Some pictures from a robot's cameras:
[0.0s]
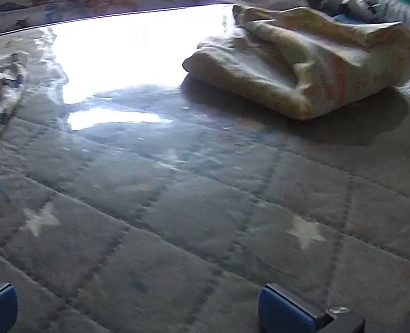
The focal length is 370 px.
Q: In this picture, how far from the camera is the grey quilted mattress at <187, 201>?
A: Approximately 20.6 centimeters.
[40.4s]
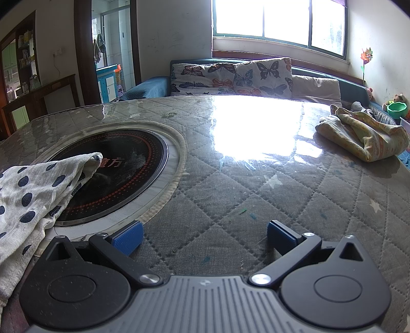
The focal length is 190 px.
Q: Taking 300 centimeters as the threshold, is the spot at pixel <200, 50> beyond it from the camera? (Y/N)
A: N
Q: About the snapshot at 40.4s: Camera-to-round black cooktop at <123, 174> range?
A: Around 22.5 centimeters.
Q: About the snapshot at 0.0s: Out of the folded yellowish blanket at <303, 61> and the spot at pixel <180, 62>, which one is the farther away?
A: I think the spot at pixel <180, 62>.
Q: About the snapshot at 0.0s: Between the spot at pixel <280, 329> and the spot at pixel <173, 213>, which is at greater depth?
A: I'd go with the spot at pixel <173, 213>.
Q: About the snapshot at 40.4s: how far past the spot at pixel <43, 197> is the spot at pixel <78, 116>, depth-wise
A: Roughly 29.8 centimeters.
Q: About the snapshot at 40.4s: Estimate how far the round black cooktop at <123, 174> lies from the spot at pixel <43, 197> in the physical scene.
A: Just about 10.7 centimeters.
